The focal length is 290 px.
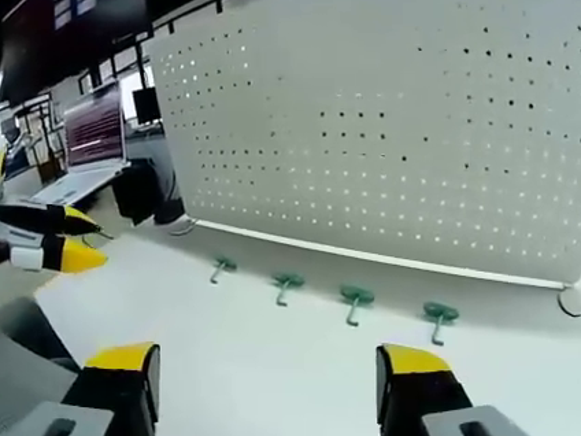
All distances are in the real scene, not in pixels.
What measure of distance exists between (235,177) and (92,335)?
1.078 feet

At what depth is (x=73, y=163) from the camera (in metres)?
0.741

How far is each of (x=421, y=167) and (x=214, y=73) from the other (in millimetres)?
317

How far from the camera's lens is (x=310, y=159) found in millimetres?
382

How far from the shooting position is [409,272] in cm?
36.9

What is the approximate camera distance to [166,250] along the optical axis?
1.605 feet

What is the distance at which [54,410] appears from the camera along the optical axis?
0.044 meters

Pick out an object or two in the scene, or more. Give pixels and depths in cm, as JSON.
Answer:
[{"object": "white pegboard mounting plate", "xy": [398, 109], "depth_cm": 29.5}, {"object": "white table", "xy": [288, 396], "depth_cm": 23.2}]

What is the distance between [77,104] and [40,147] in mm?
3941

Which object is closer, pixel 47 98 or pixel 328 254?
pixel 328 254

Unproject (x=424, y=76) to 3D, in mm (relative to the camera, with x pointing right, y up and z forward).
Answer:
(148, 151, 263)

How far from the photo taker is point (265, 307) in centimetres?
34.4

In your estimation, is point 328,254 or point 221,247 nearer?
point 328,254

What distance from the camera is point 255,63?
0.349 m

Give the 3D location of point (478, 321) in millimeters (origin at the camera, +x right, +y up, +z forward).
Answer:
(220, -119, 269)

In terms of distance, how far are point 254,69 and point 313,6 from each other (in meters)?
0.121

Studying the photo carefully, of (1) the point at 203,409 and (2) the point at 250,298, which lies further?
(2) the point at 250,298

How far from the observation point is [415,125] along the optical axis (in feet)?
0.968
